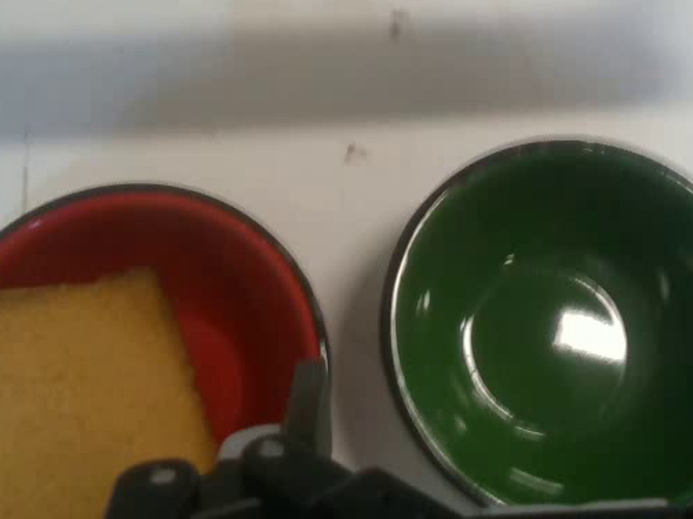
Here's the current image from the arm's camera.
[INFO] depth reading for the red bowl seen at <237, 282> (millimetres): 356
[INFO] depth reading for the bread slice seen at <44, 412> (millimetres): 315
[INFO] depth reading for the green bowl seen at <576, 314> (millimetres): 383
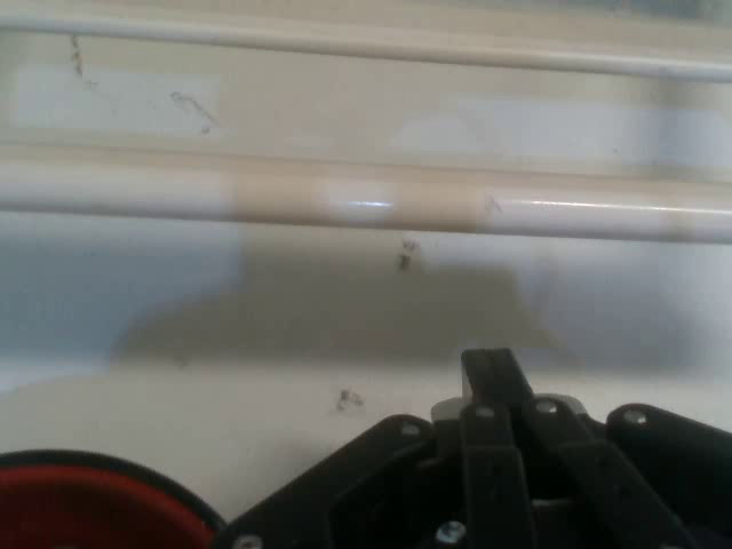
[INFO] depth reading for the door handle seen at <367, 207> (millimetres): 195
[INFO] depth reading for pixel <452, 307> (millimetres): 316
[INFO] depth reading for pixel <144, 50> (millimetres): 353
